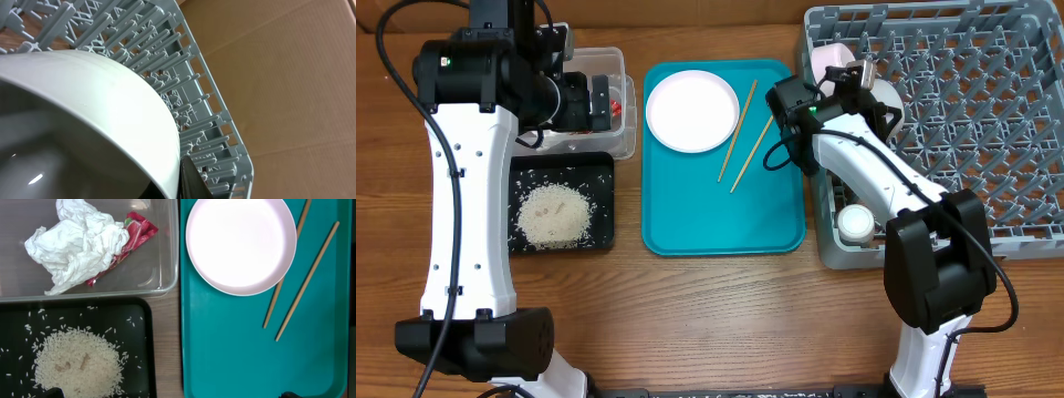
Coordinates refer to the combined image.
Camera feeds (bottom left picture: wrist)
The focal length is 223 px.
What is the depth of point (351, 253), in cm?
39.9
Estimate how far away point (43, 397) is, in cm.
8.0
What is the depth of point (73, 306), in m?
0.343
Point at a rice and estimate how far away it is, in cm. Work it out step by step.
Position in the image: (76, 368)
Endpoints: (42, 345), (116, 387)
Apparent span = sqrt((116 - 42)^2 + (387 - 345)^2) = 85 px
Actual span: about 13.3 cm
Depth = focal length * actual span / apparent span = 223 * 13.3 / 85 = 34.9 cm
